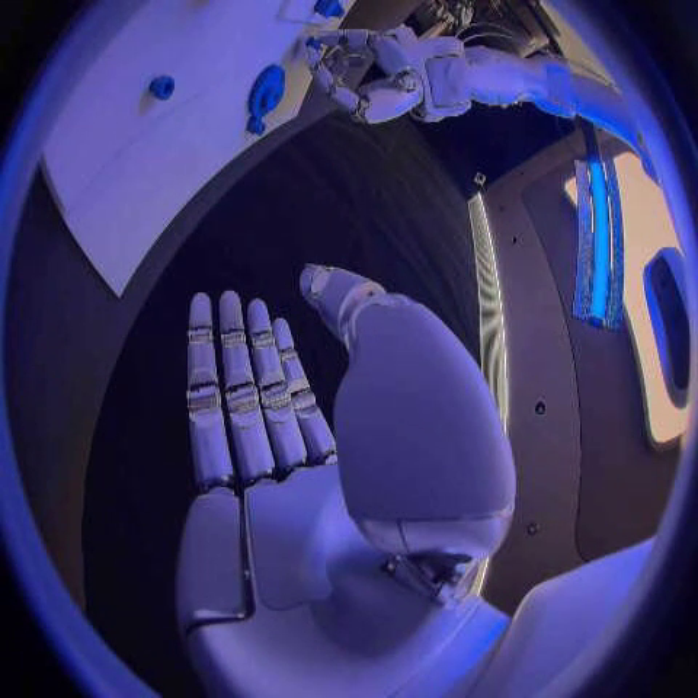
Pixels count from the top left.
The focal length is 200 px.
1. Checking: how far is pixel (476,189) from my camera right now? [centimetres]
227.8 cm
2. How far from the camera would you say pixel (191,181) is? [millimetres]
147 mm
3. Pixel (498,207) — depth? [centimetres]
194.6 cm
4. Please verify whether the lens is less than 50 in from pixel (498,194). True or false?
false
